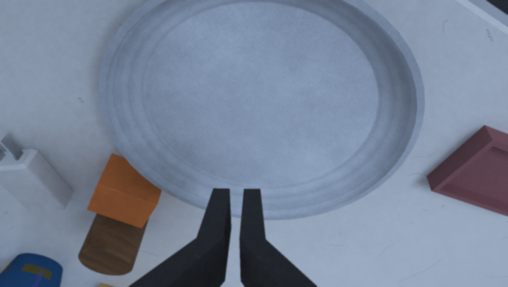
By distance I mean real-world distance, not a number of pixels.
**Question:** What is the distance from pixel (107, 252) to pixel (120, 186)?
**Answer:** 4.7 centimeters

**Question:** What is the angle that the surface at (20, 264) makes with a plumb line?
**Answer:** 13 deg

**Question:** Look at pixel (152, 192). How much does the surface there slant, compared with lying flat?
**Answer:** 90 deg

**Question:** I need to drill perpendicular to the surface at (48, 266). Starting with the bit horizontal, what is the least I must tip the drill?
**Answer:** 14 deg

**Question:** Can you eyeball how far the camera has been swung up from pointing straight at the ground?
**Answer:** 45 deg

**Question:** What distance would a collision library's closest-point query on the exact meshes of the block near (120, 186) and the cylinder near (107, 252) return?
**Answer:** 0.8 centimeters

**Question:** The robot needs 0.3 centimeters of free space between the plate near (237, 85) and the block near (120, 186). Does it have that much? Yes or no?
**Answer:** yes

